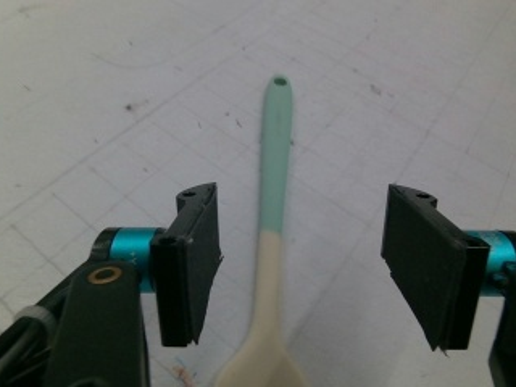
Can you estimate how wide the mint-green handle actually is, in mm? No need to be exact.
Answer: 13 millimeters
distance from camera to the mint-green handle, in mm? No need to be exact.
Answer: 186 millimeters
